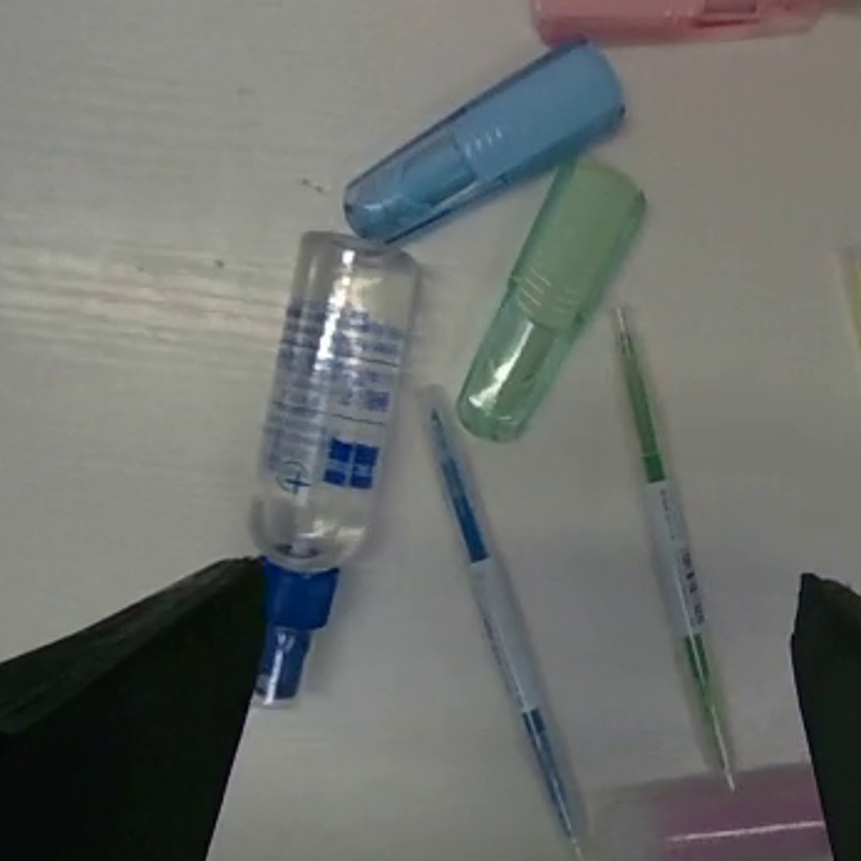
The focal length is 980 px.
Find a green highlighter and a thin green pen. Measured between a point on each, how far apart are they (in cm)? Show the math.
Green highlighter: at (591, 214), depth ≈ 27.5 cm
Thin green pen: at (663, 502), depth ≈ 29.7 cm
Difference in the image plane ≈ 8.5 cm
Depth difference = 29.7 - 27.5 = 2.2 cm
Distance = √(difference in the image plane² + depth difference²) = √(8.5² + 2.2²) = 8.8 cm
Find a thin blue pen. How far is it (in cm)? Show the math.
Position in the image: (487, 574)
Opposite edges: (425, 389), (580, 855)
Apparent span = √((580 - 425)² + (855 - 389)²) = 491 px
Actual span ≈ 15.2 cm
Depth = focal length · actual span / apparent span = 980 · 15.2 / 491 = 30.3 cm
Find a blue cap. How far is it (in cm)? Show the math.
Position in the image: (557, 105)
Opposite edges: (459, 109), (504, 186)
Apparent span = √((504 - 459)² + (186 - 109)²) = 89 px
Actual span ≈ 2.4 cm
Depth = focal length · actual span / apparent span = 980 · 2.4 / 89 = 26.4 cm
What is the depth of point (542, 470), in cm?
29.2
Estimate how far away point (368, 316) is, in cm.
26.1
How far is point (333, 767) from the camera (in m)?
0.294
